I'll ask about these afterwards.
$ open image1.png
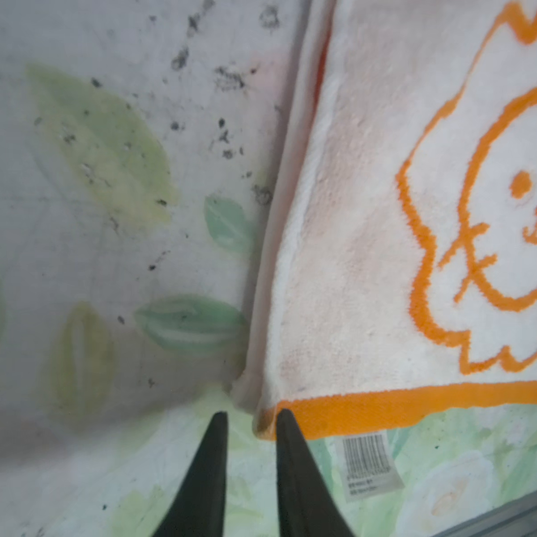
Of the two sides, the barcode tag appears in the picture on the right.
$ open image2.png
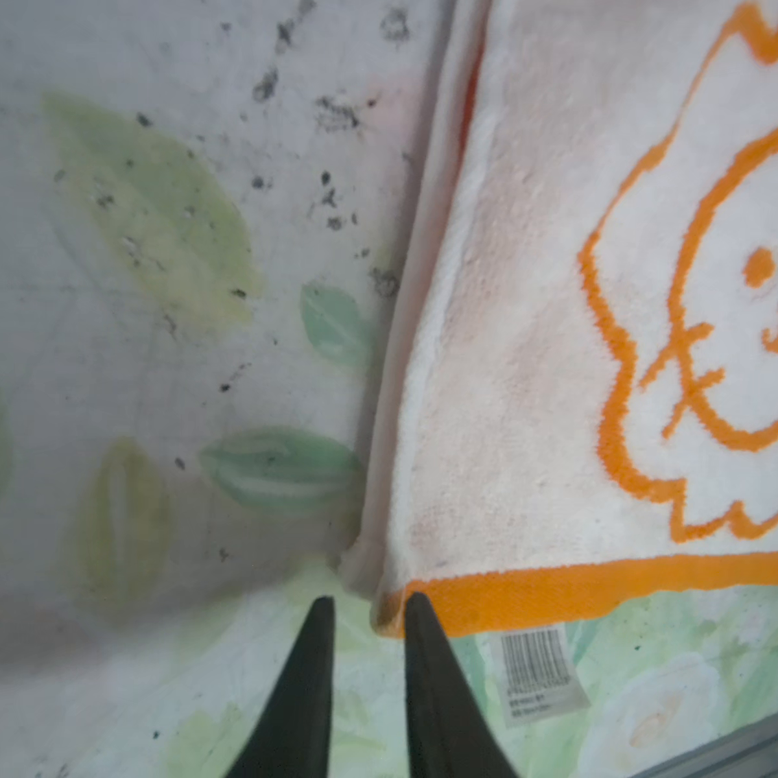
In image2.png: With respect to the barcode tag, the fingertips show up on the left side of the frame.
